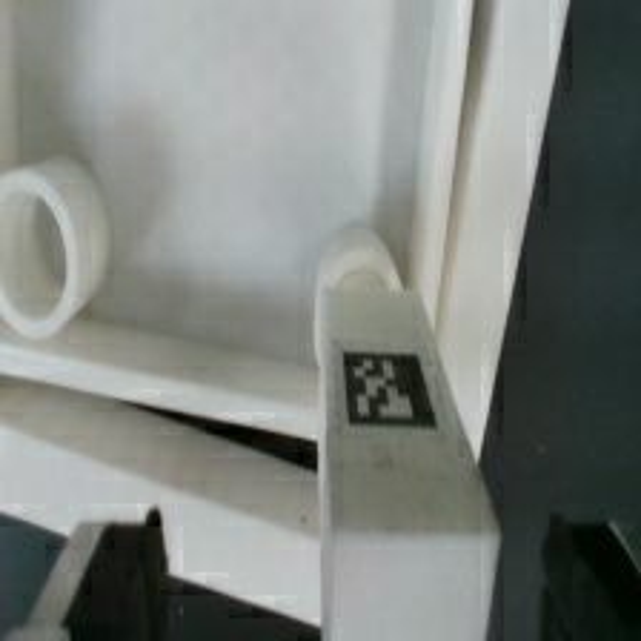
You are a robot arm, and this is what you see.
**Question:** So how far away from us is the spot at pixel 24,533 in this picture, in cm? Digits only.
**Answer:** 20.5

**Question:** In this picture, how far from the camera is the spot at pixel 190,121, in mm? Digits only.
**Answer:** 175

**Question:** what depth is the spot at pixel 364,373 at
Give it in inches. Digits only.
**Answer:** 4.4

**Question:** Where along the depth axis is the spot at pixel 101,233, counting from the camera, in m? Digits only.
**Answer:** 0.177

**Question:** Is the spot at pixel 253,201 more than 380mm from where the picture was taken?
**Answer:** Nope.

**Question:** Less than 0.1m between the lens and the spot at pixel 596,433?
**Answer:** Nope.

